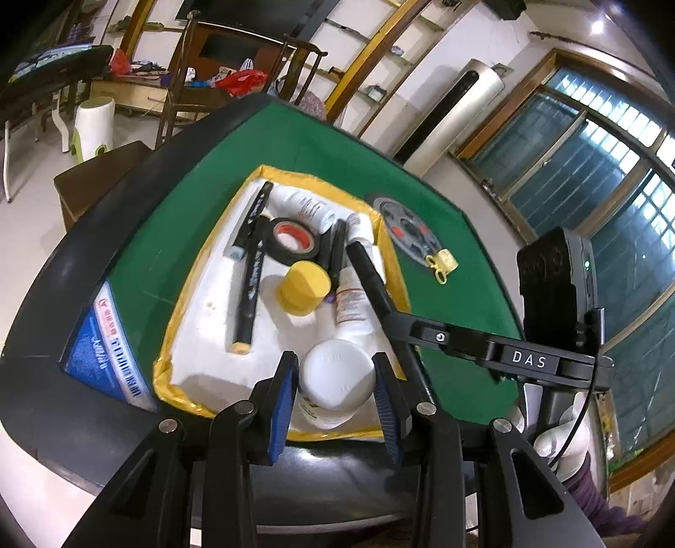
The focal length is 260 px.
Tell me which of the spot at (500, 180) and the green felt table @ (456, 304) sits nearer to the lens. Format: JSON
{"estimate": "green felt table @ (456, 304)"}
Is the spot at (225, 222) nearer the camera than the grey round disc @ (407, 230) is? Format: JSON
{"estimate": true}
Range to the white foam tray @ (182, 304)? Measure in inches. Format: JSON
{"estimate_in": 5.7}
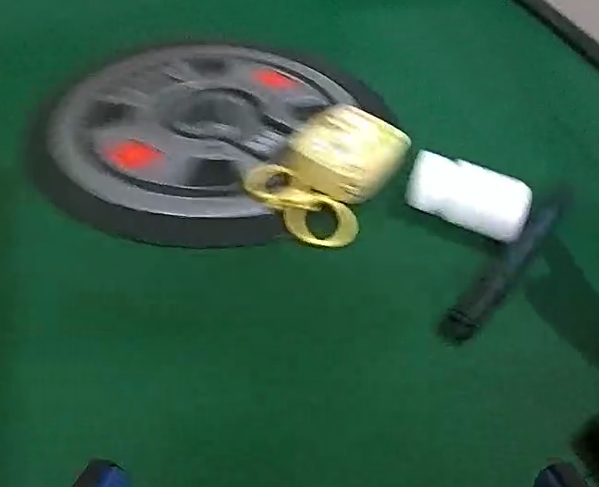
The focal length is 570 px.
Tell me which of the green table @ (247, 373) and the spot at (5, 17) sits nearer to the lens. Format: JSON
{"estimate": "green table @ (247, 373)"}
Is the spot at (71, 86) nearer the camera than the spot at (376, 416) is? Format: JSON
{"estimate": false}
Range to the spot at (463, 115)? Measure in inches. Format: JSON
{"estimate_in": 15.6}
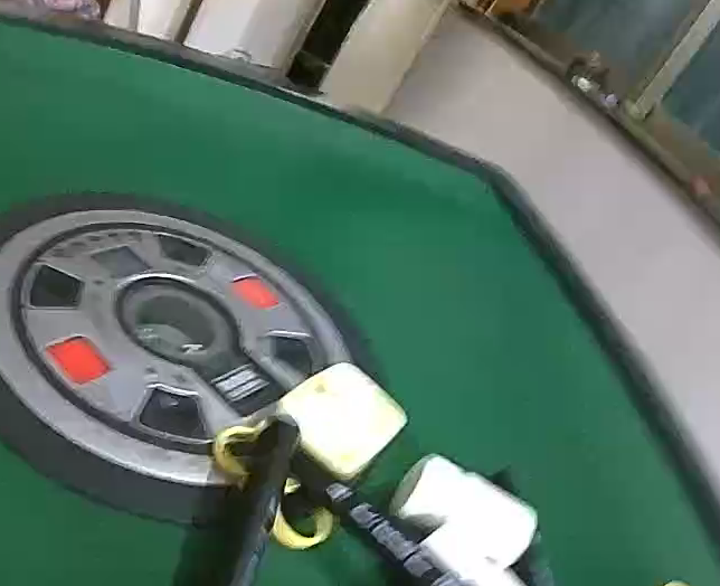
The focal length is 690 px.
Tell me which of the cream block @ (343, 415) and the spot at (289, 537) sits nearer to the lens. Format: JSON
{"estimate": "spot at (289, 537)"}
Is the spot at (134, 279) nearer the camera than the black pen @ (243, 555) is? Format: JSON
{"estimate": false}
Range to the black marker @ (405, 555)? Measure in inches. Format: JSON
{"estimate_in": 9.9}
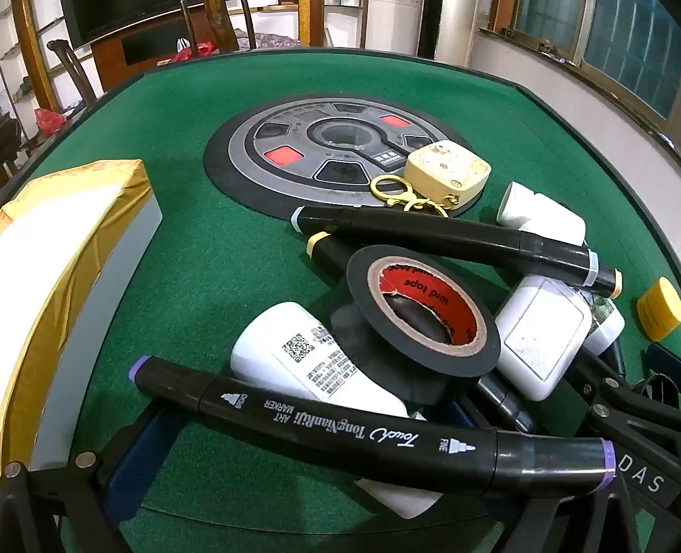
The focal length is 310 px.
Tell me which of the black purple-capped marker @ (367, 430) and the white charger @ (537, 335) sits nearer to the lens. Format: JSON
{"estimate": "black purple-capped marker"}
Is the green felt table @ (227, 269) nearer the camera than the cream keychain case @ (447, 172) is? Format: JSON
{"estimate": true}
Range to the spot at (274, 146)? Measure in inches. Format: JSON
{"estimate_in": 8.6}
